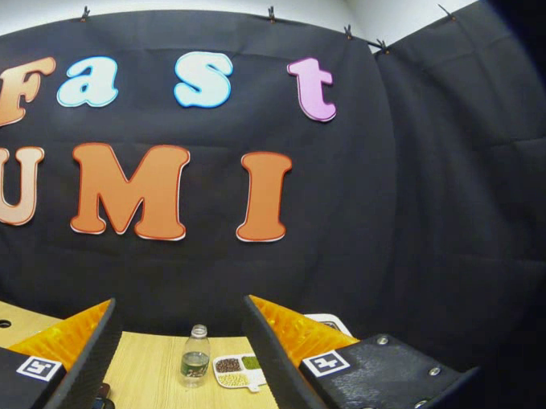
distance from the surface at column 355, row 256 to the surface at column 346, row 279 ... 0.088 meters
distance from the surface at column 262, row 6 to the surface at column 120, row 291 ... 1.336 meters
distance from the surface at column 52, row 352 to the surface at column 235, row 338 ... 0.696 meters
